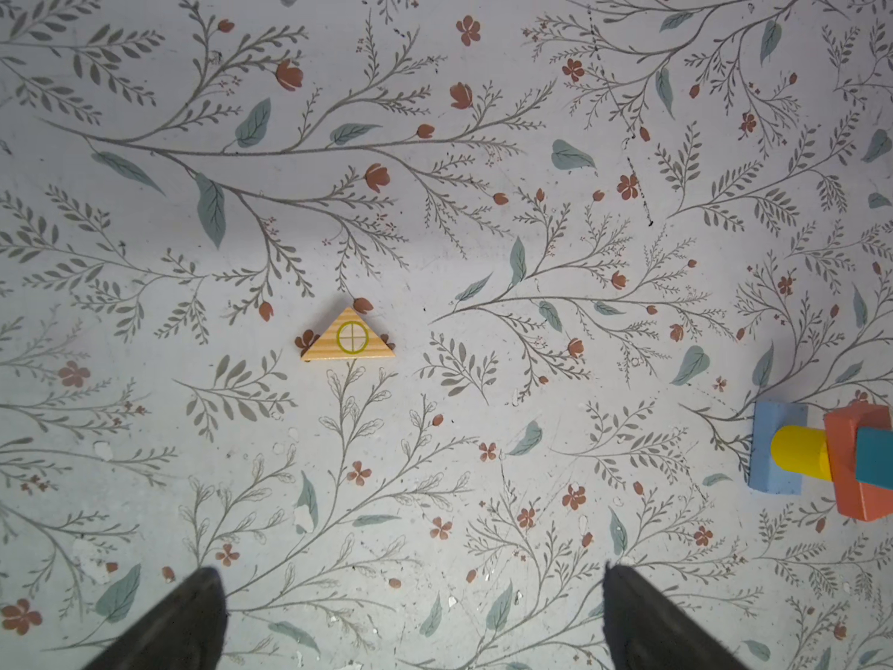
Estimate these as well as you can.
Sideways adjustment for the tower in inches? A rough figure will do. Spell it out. right: ten inches
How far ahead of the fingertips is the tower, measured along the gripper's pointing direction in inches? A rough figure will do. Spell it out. five inches
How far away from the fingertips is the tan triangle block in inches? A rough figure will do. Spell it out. six inches
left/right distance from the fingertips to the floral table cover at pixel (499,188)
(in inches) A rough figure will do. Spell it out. right: two inches
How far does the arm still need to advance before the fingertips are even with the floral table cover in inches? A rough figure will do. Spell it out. nine inches
